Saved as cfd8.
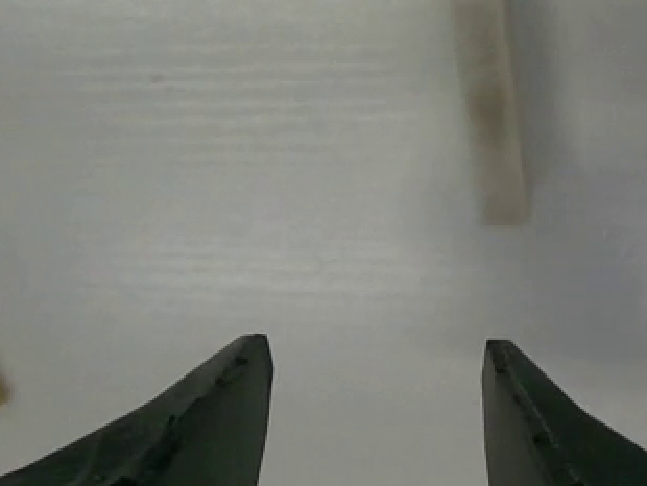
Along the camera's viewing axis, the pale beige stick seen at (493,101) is 18.4 centimeters out.
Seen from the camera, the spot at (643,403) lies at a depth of 22.2 centimeters.
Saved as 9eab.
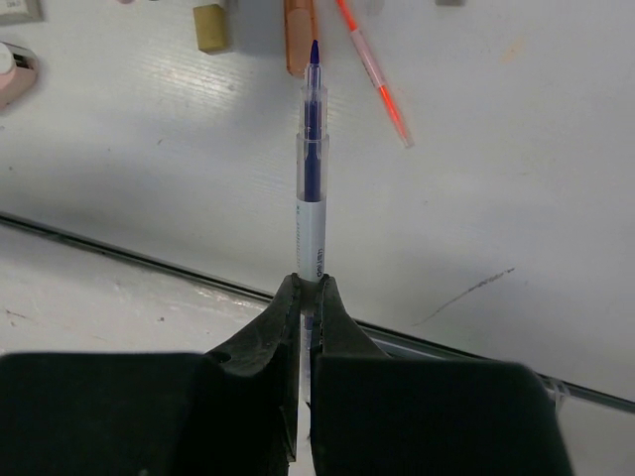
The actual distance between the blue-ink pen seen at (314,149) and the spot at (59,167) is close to 36.2 centimeters.
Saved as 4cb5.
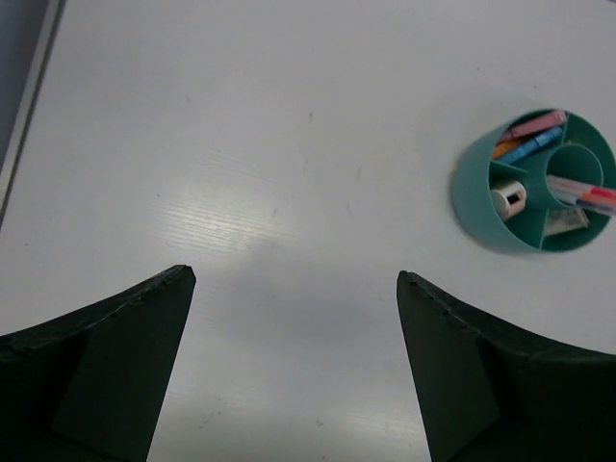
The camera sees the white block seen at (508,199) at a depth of 38.2 centimeters.
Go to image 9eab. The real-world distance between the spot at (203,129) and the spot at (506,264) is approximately 28.8 centimeters.
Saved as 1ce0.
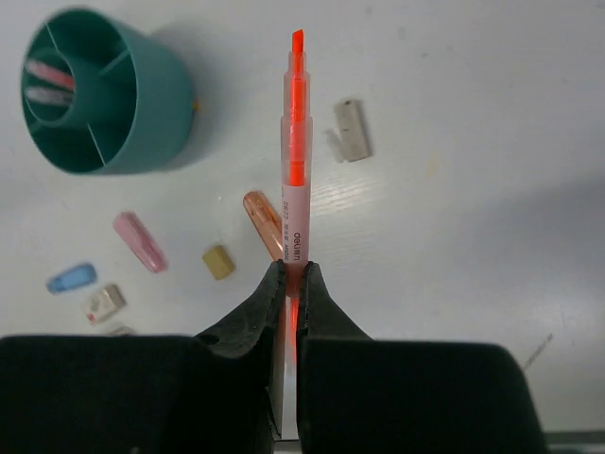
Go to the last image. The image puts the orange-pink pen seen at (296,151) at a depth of 11.6 centimeters.
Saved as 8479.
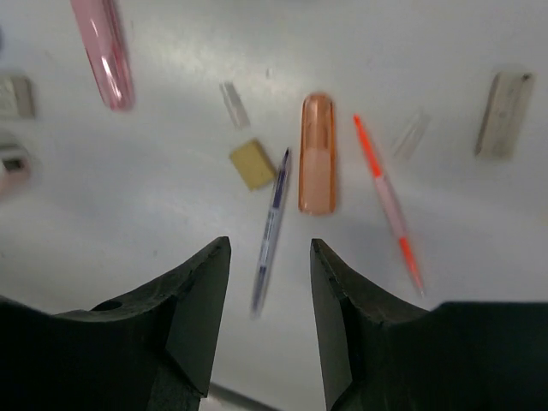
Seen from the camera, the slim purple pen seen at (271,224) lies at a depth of 26.4 centimeters.
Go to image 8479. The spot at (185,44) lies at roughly 24.1 centimeters from the camera.
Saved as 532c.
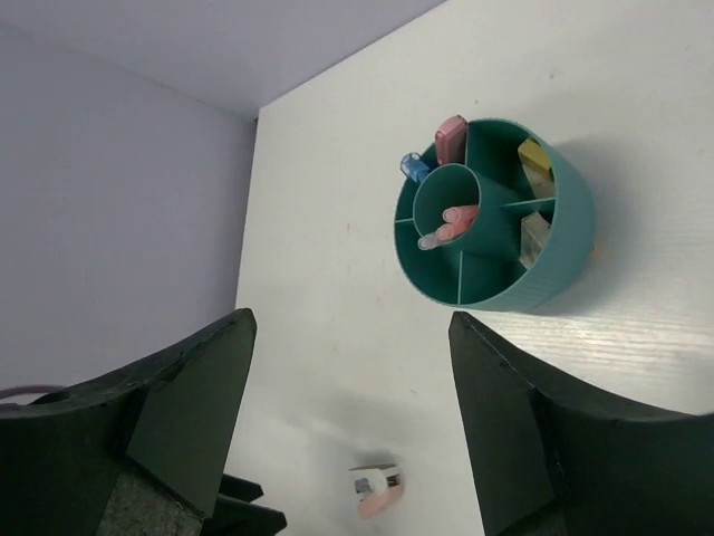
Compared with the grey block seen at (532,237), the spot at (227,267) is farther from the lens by 52.8 centimeters.
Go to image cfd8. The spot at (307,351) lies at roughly 24.1 centimeters from the camera.
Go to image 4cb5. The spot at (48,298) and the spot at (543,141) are 54.3 centimeters apart.
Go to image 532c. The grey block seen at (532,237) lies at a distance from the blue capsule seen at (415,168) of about 11.6 centimeters.
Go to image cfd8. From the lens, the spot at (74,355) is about 26.1 centimeters away.
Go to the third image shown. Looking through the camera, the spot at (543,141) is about 37.5 centimeters away.
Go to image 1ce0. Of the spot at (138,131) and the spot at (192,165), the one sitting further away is the spot at (192,165).
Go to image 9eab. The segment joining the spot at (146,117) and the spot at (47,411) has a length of 36.7 centimeters.
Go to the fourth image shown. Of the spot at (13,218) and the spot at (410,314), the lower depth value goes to the spot at (410,314).
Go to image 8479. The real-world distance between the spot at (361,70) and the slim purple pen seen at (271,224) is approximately 12.9 centimeters.
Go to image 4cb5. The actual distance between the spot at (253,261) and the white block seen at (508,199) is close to 27.9 centimeters.
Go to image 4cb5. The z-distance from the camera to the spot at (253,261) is 43.4 centimeters.
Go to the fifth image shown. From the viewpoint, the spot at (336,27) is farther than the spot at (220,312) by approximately 9.2 centimeters.
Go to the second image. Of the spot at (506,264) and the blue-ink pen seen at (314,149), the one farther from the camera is the spot at (506,264).
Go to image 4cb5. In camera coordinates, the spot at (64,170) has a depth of 41.3 centimeters.
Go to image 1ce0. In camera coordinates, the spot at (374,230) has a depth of 35.1 centimeters.
